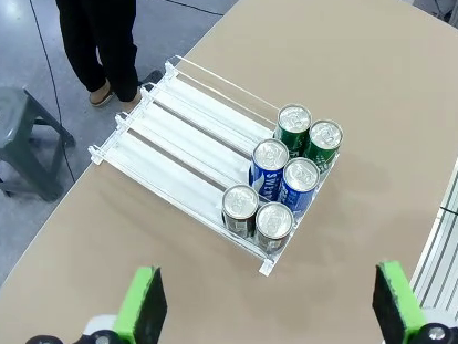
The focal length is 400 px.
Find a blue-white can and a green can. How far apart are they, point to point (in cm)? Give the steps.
Blue-white can: pixel (270, 156), depth: about 56.1 cm
Green can: pixel (294, 117), depth: about 59.5 cm
Gap in the image plane: about 6.8 cm
Depth gap = 59.5 - 56.1 = 3.4 cm
Total distance = sqrt(gap in the image plane^2 + depth gap^2) = sqrt(6.8^2 + 3.4^2) = 7.6 cm
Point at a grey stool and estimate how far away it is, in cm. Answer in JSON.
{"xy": [7, 114], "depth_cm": 123.7}
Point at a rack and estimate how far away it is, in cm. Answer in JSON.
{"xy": [184, 144], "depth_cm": 71.2}
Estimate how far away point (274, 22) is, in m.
0.870
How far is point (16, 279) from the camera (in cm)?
57.1
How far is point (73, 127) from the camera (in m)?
1.723
